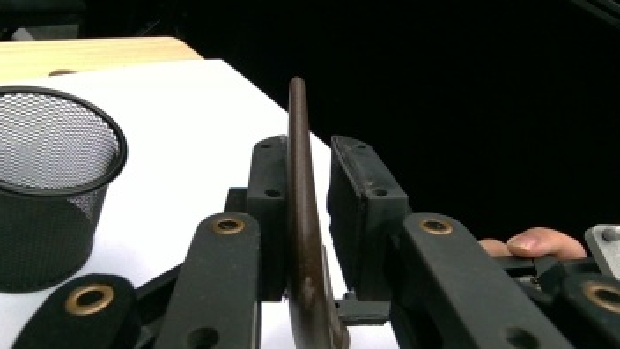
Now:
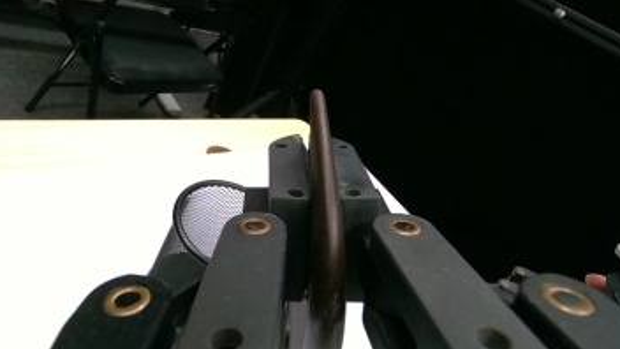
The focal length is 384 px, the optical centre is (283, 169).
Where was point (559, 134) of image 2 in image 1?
[438, 34]
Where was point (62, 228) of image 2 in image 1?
out of view
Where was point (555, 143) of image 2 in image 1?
[436, 43]
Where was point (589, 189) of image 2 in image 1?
[466, 83]
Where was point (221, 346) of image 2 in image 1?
on the gripper
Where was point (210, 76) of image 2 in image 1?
[68, 5]
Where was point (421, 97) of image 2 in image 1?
[310, 11]
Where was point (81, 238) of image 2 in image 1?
out of view
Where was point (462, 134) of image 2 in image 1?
[353, 46]
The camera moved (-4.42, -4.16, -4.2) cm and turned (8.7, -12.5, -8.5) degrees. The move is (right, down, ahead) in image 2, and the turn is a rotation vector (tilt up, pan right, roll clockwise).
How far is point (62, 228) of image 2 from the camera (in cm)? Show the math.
Same point in image 1: out of view, so can't triangulate
Depth by eye ≈ 32.5 cm
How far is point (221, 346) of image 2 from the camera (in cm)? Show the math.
Same point in image 1: it moves with the camera, so can't triangulate
Depth by eye ≈ 5.2 cm
